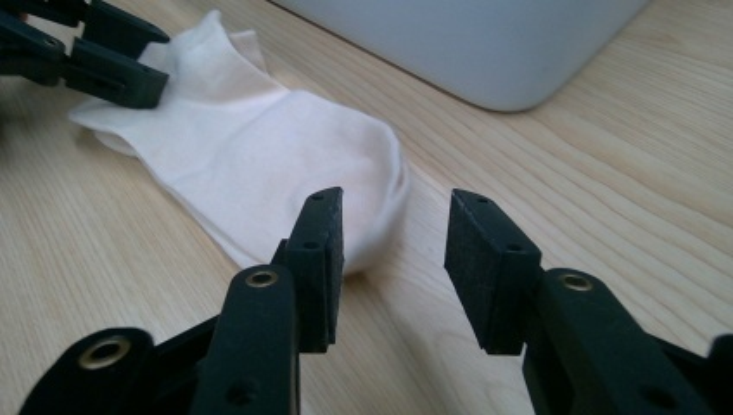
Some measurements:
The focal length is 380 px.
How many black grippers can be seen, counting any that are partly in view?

Two grippers

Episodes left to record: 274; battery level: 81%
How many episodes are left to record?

274 episodes

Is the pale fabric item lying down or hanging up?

It is lying down on the wooden surface.

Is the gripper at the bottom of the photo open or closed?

The gripper at the bottom is open.

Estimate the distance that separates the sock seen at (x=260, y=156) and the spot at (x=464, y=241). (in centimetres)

11.0cm

